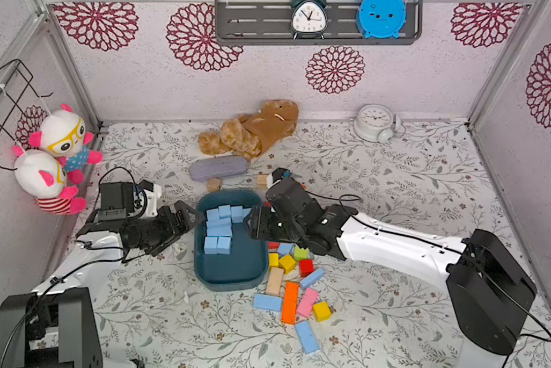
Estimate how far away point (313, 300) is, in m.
0.881
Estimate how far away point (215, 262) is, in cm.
93.9
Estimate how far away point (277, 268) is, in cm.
91.0
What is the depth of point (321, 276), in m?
0.913
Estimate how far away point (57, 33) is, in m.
1.014
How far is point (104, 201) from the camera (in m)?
0.721
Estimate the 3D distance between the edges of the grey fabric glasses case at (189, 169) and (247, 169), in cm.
16.2
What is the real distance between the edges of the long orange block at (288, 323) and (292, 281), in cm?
8.9
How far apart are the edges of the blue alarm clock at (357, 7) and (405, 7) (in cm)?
10.9
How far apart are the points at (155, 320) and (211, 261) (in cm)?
17.2
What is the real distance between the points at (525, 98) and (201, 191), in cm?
88.8
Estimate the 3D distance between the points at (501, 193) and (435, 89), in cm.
35.0
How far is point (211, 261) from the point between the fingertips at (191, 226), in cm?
10.6
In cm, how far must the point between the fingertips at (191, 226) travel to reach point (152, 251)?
10.8
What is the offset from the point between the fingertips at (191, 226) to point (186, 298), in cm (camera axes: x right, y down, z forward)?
-0.8, 16.1, -0.6
